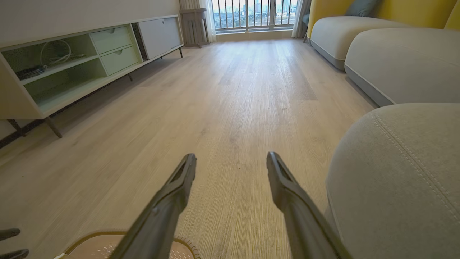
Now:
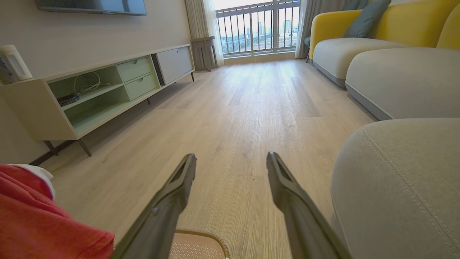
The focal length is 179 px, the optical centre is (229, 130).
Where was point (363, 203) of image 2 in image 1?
[373, 210]
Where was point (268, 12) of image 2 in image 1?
out of view
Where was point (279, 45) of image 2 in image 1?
[276, 22]
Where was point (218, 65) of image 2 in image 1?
[210, 41]
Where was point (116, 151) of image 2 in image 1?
[90, 132]
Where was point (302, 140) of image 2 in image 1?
[295, 124]
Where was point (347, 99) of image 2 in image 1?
[345, 82]
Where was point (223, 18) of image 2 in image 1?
out of view
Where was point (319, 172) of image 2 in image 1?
[312, 160]
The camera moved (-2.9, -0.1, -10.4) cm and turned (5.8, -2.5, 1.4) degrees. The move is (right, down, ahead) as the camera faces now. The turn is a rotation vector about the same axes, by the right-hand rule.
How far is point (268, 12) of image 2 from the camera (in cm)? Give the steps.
In image 1: out of view, so can't triangulate
Depth by eye ≈ 372.9 cm
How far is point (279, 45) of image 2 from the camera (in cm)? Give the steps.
In image 1: (276, 22)
Lens distortion: small
Corrected for the turn = (276, 22) rotated by (-5.8, 2.5, -1.4) degrees = (279, 43)
Parallax in y = 43 - 45 = -2 px, too small to triangulate
Depth by eye ≈ 397.7 cm
